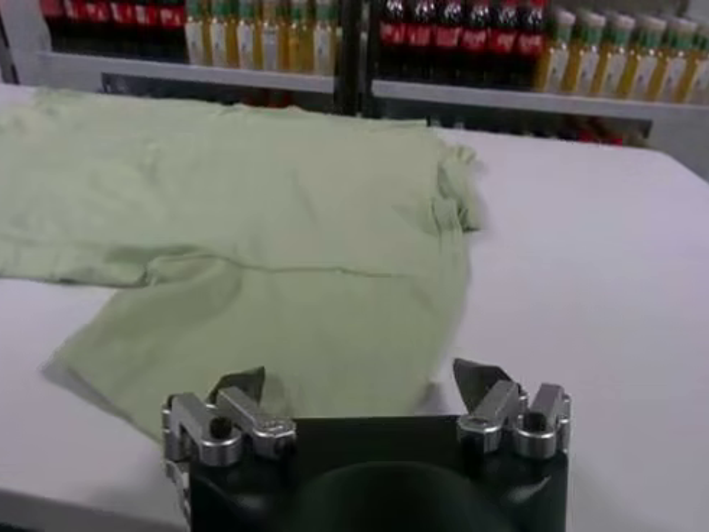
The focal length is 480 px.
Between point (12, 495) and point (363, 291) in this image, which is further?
point (363, 291)

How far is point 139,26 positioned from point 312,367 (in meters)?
1.434

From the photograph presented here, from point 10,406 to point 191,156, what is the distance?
0.335 meters

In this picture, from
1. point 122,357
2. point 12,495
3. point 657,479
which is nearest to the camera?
point 12,495

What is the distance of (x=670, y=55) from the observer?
1.210 metres

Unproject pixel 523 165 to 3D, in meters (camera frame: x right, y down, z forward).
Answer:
(0.193, -0.115, 0.549)

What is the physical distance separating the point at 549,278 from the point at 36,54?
5.373 ft

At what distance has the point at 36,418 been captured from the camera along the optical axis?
0.700ft

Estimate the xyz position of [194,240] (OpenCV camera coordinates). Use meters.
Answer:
(-0.119, -0.019, 0.354)

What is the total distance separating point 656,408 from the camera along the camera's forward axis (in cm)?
24.6

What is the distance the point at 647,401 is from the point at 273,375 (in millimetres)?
196

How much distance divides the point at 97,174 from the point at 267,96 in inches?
46.72

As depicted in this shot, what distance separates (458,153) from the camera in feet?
1.784

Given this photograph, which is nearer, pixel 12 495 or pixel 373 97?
pixel 12 495

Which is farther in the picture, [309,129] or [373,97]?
[373,97]

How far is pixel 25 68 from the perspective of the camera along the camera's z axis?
4.582 feet

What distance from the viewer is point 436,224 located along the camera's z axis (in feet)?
1.323

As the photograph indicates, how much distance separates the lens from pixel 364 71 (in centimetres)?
124.3

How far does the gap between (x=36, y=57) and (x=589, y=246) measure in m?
1.639

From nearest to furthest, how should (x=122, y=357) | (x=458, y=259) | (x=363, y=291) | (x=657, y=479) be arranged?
(x=657, y=479)
(x=122, y=357)
(x=363, y=291)
(x=458, y=259)

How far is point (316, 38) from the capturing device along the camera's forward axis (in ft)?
4.261

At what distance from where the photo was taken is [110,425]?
0.698 ft

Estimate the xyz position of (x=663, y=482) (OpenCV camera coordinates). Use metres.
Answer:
(0.136, 0.095, 0.208)
